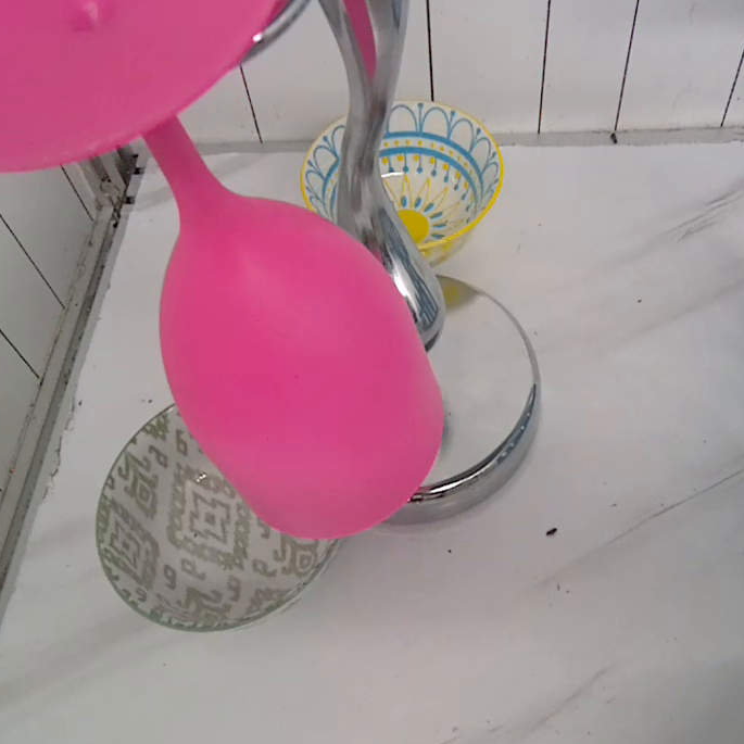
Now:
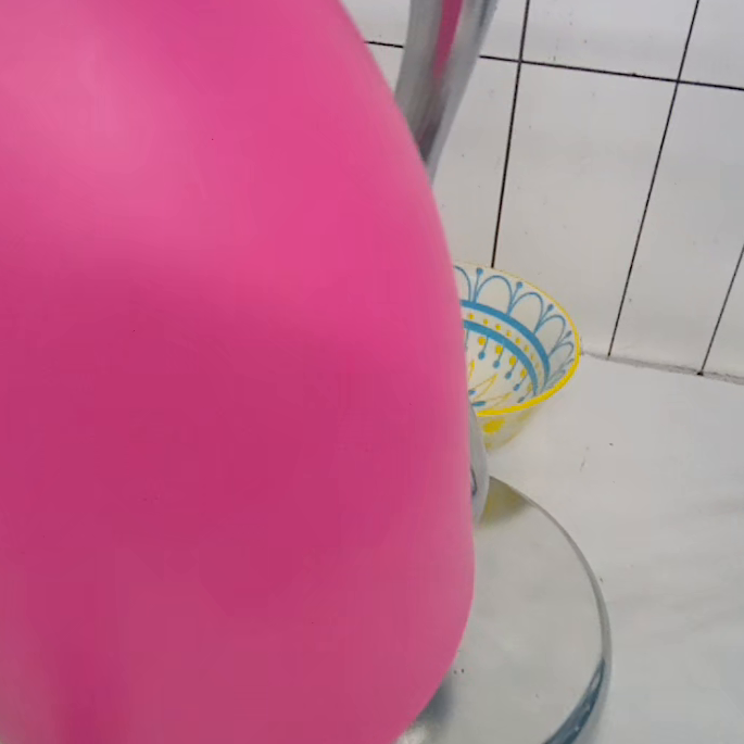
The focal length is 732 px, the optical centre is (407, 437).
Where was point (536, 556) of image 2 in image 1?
[487, 332]
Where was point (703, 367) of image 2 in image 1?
[615, 128]
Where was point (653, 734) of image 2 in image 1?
[568, 424]
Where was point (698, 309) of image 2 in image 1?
[604, 82]
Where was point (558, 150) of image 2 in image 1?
out of view
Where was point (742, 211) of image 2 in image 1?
out of view
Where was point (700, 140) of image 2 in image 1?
out of view
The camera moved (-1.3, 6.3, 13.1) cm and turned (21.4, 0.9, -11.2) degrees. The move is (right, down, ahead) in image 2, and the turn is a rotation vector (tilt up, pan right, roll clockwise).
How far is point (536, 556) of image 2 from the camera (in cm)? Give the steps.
Match in image 1: (487, 332)
Lens distortion: small, but non-square pixels can throw off triangulation
Depth ≈ 26.6 cm
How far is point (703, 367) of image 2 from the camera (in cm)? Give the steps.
Match in image 1: (615, 128)
Lens distortion: small, but non-square pixels can throw off triangulation
Depth ≈ 40.9 cm
